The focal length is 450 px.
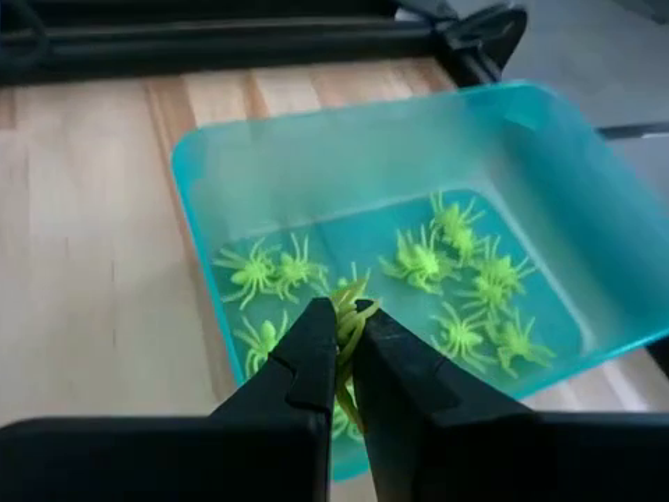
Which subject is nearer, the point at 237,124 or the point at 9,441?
the point at 9,441

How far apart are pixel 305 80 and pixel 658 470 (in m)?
0.290

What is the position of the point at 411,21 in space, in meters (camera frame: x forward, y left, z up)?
(0.320, -0.054, 0.161)

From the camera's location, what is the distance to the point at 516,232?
0.822 ft

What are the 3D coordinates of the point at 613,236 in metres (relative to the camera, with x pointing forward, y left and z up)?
(0.206, -0.123, 0.006)

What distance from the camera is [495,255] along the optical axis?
23.8 centimetres

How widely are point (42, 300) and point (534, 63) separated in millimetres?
2157

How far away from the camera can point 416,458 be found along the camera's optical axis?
0.065 m

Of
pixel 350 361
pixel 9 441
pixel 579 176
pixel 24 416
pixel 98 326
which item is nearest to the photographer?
pixel 9 441

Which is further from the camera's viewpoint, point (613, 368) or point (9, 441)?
point (613, 368)

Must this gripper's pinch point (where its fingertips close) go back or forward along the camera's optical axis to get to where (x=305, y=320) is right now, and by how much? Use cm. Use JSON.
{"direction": "back", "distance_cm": 1.7}

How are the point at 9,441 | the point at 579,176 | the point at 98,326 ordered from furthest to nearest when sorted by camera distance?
the point at 579,176
the point at 98,326
the point at 9,441

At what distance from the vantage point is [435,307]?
0.706 feet

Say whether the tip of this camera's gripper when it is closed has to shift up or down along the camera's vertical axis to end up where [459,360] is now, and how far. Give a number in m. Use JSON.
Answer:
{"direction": "down", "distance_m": 0.030}

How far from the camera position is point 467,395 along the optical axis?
0.213 ft

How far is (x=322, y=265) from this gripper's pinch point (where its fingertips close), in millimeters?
108

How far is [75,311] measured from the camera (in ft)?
0.600

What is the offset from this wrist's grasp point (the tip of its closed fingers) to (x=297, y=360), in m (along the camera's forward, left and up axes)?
(-0.036, 0.010, 0.000)

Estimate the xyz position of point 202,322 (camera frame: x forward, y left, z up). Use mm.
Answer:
(192, 57, -31)

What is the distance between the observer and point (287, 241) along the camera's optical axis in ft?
0.719

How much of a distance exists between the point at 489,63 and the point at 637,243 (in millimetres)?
169

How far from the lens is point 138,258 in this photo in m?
0.202

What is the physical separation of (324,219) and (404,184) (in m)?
0.049

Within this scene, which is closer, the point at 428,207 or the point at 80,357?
the point at 80,357

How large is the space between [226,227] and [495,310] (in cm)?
13.3

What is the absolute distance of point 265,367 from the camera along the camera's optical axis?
72 millimetres

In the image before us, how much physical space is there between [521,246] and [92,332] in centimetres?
21.2
